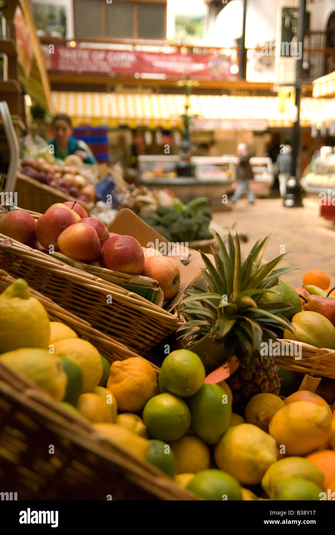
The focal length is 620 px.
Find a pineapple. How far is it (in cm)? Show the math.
Location: (237, 317)
Endpoints: (229, 234), (242, 412)
Apparent size = √((242 - 229)² + (412 - 234)²) = 178 px
Physical size ≈ 25.0 cm
Distance from the camera = focal length × physical size / apparent size = 620 × 25.0 / 178 = 87.1 cm
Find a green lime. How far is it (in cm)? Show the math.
Location: (210, 412)
Endpoints: (210, 384), (210, 443)
Apparent size = 443 - 384 = 59 px
Physical size ≈ 7.5 cm
Distance from the camera = focal length × physical size / apparent size = 620 × 7.5 / 59 = 78.8 cm
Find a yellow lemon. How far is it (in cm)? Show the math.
Location: (245, 453)
Endpoints: (216, 444), (274, 462)
Apparent size = √((274 - 216)² + (462 - 444)²) = 61 px
Physical size ≈ 7.5 cm
Distance from the camera = focal length × physical size / apparent size = 620 × 7.5 / 61 = 76.2 cm
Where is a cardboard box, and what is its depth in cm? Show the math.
Location: (151, 237)
Endpoints: (119, 212), (189, 284)
Apparent size = √((189 - 119)² + (284 - 212)²) = 100 px
Physical size ≈ 18.7 cm
Distance from the camera = focal length × physical size / apparent size = 620 × 18.7 / 100 = 115.9 cm
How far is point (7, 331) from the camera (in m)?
0.719
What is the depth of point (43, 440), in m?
0.638
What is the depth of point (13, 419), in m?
0.634
